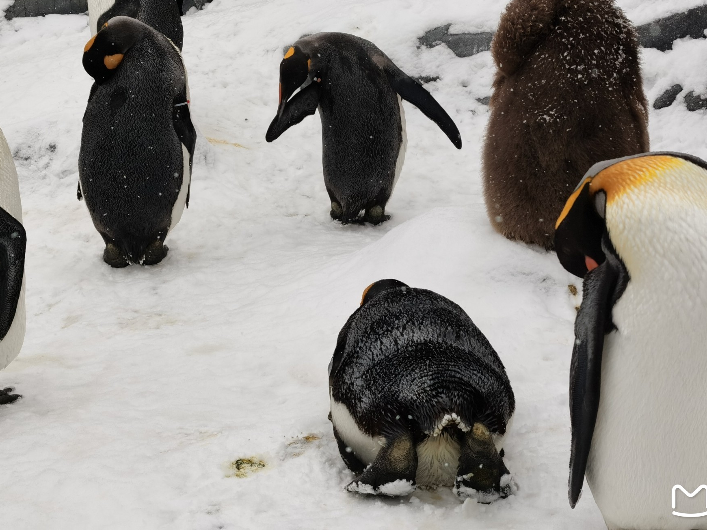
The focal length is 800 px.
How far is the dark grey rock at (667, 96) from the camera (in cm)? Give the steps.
Edge pixels: (655, 109), (681, 85)
True span ≈ 20.5 cm
Apparent span = √((681 - 655)² + (109 - 85)²) = 35 px
Distance = focal length · true span / apparent span = 800 · 20.5 / 35 = 468.6 cm
